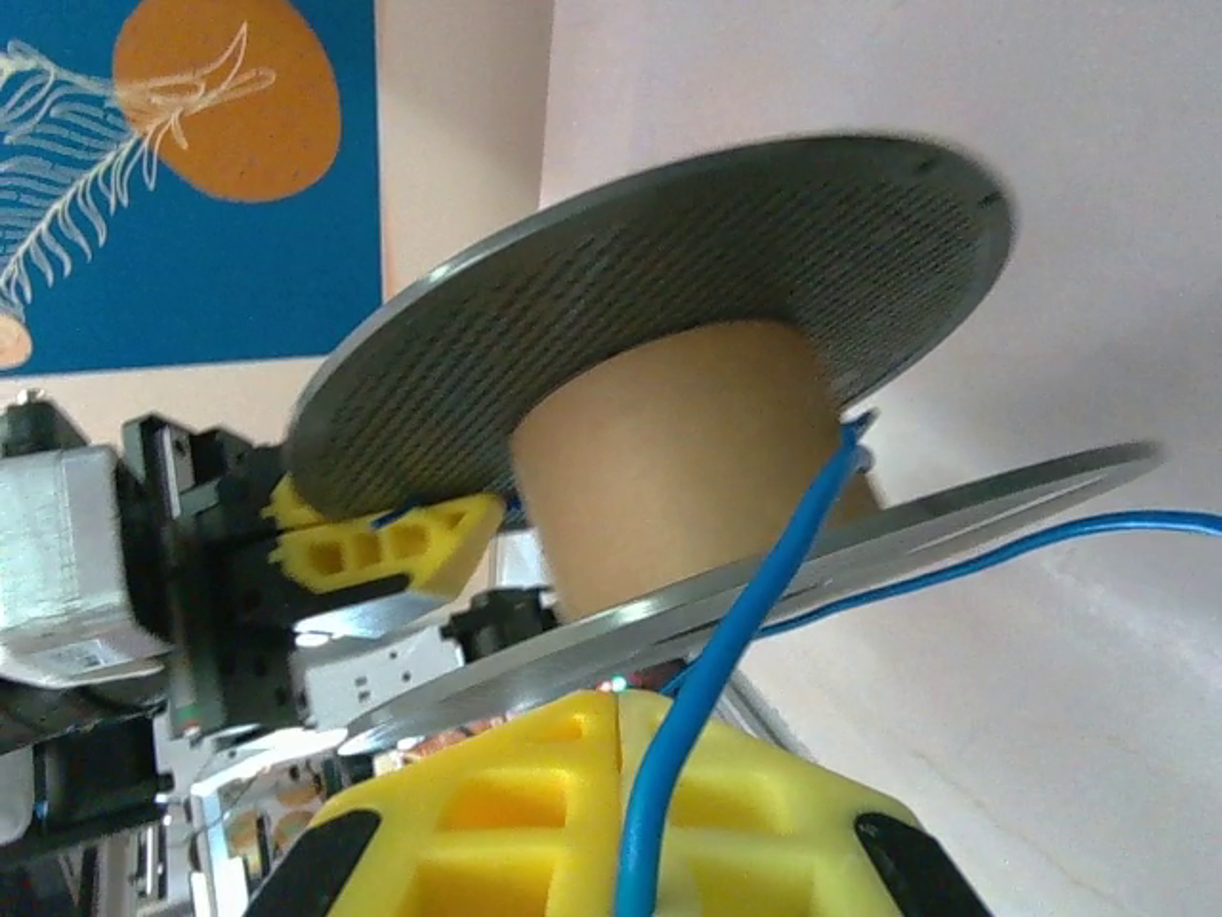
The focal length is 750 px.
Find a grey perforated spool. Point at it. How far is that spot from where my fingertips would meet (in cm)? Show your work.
Where the fingertips would meet: pixel (618, 727), depth ≈ 9.4 cm
Grey perforated spool: pixel (863, 239), depth ≈ 15.5 cm
Forward = object depth - fingertip depth = 15.5 - 9.4 = 6.1 cm
Right of the fingertips ≈ 5.2 cm
Down from the fingertips ≈ -7.9 cm
Distance = √(forward² + right² + down²) = √(6.1² + 5.2² + (-7.9)²) = 11.3 cm
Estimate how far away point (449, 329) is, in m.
0.14
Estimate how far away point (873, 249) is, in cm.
16.1
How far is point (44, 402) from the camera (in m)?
0.16
